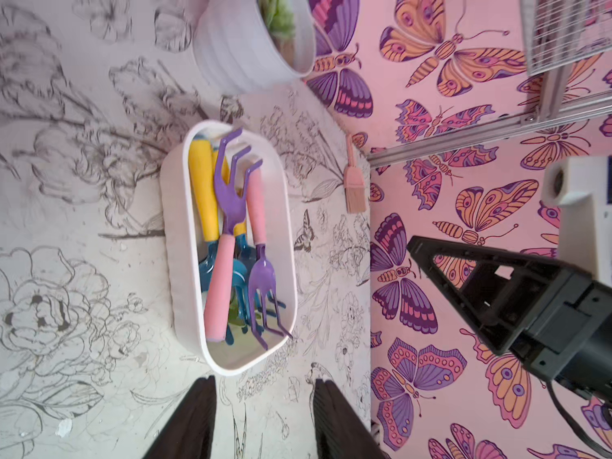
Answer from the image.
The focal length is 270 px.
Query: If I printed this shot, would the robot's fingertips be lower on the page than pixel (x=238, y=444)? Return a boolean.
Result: False
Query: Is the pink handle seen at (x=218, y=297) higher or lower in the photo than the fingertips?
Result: Higher
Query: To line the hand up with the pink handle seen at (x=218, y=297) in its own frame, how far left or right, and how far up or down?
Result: 4.8 cm left / 8.4 cm down
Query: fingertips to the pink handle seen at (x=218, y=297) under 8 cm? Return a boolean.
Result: False
